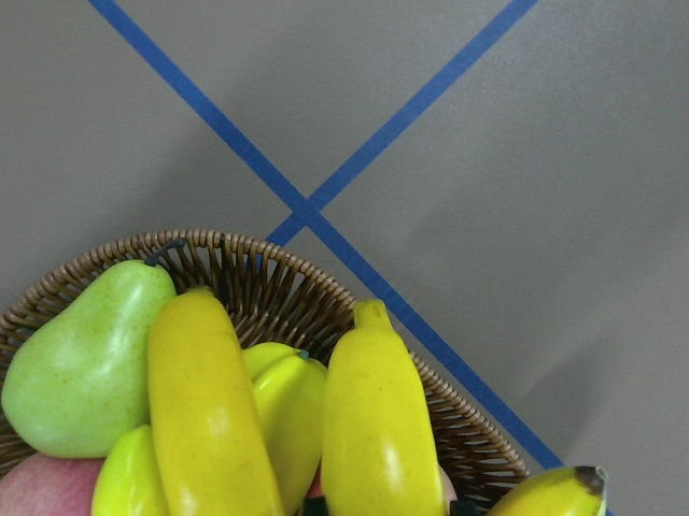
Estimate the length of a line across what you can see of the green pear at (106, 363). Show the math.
Actual size: about 7.2 cm
Opposite edges: (21, 438), (154, 321)
Apparent size = sqrt((154 - 21)^2 + (438 - 321)^2) = 177 px
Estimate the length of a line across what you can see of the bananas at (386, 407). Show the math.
Actual size: about 3.2 cm
Opposite edges: (324, 407), (427, 407)
Apparent size = 427 - 324 = 103 px
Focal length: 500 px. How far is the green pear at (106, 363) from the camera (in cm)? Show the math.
Depth = focal length * actual size / apparent size = 500 * 7.2 / 177 = 20.3 cm
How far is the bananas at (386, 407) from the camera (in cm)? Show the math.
Depth = focal length * actual size / apparent size = 500 * 3.2 / 103 = 15.5 cm
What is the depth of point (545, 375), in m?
0.282
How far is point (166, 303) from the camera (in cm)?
21.4
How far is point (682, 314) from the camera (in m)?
0.282
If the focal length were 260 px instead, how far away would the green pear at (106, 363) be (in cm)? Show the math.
Depth = focal length * actual size / apparent size = 260 * 7.2 / 177 = 10.6 cm
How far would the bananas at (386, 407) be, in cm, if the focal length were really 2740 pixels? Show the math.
Depth = focal length * actual size / apparent size = 2740 * 3.2 / 103 = 85.1 cm
